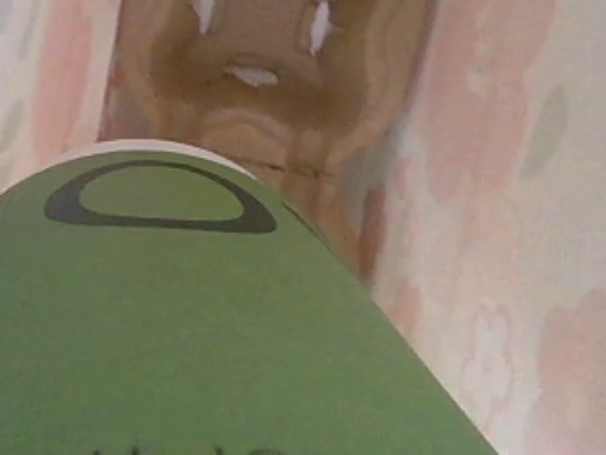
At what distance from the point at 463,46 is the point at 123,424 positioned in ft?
0.735

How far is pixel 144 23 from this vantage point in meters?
0.302

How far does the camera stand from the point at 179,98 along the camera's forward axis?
1.048ft

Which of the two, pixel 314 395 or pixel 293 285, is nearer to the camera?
pixel 314 395

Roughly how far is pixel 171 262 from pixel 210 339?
0.016 m

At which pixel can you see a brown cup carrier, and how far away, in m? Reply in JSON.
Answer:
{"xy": [277, 13], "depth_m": 0.335}

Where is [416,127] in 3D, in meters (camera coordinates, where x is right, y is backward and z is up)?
(0.039, -0.302, 0.035)

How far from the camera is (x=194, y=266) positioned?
3.56 inches

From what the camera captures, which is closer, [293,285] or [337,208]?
[293,285]

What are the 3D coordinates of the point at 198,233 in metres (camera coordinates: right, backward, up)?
(-0.013, -0.099, -0.001)

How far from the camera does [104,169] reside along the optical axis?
120mm

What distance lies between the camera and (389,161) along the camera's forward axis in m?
0.318

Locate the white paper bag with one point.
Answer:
[577, 142]

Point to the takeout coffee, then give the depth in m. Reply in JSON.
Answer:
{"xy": [160, 412], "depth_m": 0.066}

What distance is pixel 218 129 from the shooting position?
0.325 metres

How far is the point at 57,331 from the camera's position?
0.077 m

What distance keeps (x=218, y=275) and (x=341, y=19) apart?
0.251 metres

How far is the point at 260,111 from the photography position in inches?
12.80
